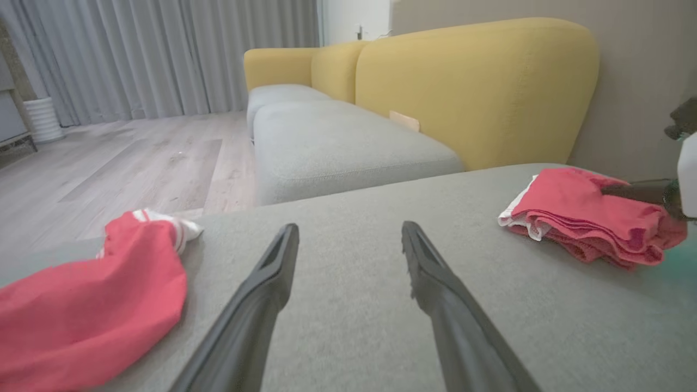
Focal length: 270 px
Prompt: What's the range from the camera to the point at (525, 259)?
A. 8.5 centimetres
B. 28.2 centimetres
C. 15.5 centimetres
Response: B

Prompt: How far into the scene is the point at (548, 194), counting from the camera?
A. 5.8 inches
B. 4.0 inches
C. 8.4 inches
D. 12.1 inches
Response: D

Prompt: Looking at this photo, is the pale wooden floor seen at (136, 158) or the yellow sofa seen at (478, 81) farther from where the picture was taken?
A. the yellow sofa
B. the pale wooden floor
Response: B

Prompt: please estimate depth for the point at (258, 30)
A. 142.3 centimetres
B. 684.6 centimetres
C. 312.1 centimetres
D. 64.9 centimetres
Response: C

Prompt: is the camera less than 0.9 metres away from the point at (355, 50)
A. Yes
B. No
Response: B

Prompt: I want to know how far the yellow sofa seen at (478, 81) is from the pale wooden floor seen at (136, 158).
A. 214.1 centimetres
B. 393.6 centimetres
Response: A

